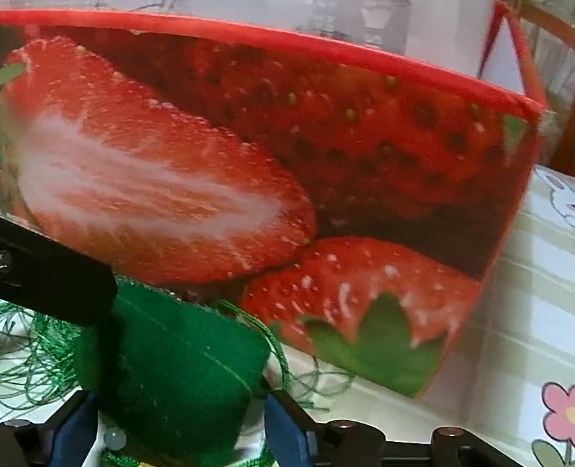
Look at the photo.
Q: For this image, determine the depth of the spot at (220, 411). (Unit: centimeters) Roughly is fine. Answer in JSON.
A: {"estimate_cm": 15}
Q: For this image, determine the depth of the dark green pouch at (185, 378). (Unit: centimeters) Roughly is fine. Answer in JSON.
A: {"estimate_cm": 15}
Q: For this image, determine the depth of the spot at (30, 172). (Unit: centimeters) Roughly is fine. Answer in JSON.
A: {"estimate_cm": 22}
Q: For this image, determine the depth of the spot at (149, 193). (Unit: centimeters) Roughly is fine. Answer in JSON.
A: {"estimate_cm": 19}
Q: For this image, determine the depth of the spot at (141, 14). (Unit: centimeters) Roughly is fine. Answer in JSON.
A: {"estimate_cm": 15}
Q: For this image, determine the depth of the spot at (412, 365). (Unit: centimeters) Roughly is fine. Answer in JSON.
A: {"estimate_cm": 18}
